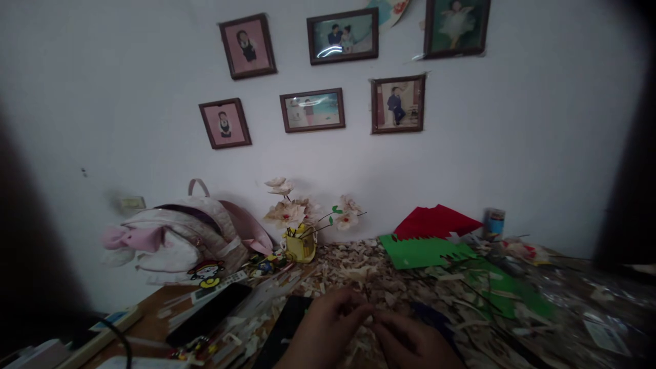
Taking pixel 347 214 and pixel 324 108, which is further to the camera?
pixel 324 108

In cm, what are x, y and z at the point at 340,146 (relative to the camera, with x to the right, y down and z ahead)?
(4.2, -16.2, 53.7)

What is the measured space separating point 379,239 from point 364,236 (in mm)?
56

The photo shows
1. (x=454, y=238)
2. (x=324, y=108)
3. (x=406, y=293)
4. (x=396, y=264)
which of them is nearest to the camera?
(x=406, y=293)

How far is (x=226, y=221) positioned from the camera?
0.495 meters

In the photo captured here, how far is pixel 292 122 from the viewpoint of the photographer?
53.9 centimetres

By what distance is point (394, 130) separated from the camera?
50.5 centimetres

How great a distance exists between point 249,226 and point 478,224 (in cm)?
83.5

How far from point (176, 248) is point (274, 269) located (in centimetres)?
26.5

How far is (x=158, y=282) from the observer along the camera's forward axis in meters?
0.408

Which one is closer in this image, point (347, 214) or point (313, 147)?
point (347, 214)

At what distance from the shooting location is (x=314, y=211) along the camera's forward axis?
0.370 m

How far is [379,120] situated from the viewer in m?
0.502

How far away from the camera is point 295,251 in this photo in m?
0.516

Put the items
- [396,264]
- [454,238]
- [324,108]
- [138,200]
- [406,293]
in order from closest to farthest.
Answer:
[406,293], [396,264], [324,108], [454,238], [138,200]

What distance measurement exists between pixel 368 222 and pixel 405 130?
43.4 cm

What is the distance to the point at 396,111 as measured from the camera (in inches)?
19.28

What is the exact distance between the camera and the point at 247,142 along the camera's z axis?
1.878 feet

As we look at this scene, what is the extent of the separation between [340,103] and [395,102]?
168mm

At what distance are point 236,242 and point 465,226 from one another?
0.778 meters

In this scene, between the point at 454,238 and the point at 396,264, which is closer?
the point at 396,264

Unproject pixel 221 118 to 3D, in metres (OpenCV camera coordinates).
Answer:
(-0.375, -0.302, 0.564)

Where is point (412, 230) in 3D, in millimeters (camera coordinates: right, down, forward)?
(303, 228, 573)
